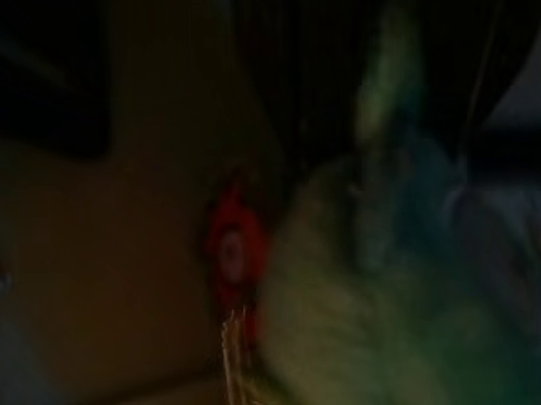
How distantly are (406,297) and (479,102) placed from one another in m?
0.03

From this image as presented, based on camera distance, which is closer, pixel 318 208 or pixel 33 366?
pixel 318 208

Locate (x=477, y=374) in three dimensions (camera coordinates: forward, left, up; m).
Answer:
(0.061, -0.020, -0.017)

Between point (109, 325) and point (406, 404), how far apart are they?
0.06 m

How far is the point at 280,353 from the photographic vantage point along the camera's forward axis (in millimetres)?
65

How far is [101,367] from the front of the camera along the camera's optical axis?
10.1 centimetres

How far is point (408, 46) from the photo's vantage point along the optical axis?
0.07 m

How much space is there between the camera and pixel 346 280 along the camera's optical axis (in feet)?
0.20

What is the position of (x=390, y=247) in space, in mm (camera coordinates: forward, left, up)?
(60, -11, -4)

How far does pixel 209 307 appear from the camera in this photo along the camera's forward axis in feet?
0.37

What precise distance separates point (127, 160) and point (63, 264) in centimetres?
2.1

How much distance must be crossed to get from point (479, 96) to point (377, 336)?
3.2cm

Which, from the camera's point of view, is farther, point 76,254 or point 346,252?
point 76,254

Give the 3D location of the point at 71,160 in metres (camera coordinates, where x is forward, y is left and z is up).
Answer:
(0.108, 0.032, 0.007)

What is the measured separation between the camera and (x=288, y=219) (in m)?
0.07

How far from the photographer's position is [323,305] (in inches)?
2.44

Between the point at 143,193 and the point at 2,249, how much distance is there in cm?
2.5

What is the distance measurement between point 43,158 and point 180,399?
4.4 cm

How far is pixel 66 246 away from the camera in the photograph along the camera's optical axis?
104mm

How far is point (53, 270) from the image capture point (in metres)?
0.10

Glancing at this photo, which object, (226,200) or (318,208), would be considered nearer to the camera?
(318,208)
